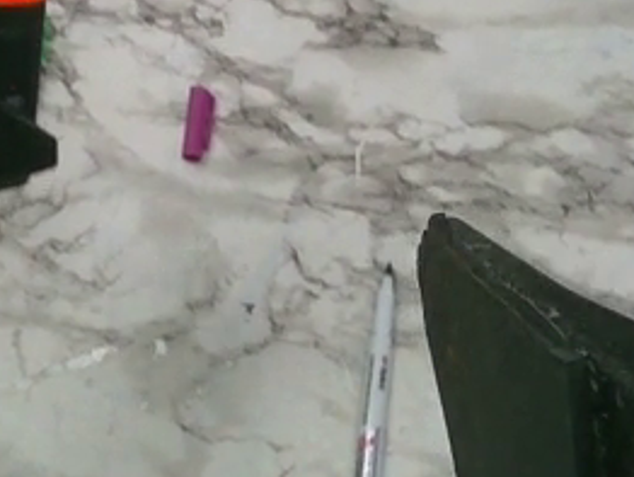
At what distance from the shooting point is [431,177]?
0.476 metres

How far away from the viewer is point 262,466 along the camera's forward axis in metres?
0.435

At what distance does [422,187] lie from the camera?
1.560 ft

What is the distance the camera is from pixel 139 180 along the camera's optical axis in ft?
1.645

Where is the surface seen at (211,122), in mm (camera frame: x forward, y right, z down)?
(505, -57, -63)

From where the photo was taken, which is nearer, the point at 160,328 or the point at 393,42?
the point at 160,328

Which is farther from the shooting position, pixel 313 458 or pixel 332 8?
pixel 332 8

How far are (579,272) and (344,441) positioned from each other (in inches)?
5.13

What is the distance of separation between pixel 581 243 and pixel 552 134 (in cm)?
5.8

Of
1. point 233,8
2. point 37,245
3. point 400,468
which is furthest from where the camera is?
point 233,8

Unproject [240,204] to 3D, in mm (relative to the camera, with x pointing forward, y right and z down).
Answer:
(486, -40, -18)

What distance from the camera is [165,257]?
48.1 centimetres

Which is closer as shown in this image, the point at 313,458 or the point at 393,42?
the point at 313,458

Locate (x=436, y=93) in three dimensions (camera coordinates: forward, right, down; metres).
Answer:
(0.494, 0.061, -0.075)

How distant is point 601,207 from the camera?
45.8 centimetres

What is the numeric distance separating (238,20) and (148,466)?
247 mm

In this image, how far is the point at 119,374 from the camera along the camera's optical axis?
0.461 meters

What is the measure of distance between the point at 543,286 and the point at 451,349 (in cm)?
2.2

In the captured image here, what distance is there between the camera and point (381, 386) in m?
0.434

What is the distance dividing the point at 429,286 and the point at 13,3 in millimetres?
211

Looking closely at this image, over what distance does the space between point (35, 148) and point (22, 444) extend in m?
0.185

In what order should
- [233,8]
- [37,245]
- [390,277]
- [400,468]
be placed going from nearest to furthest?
1. [400,468]
2. [390,277]
3. [37,245]
4. [233,8]

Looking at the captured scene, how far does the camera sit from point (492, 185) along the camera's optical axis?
47.1 cm
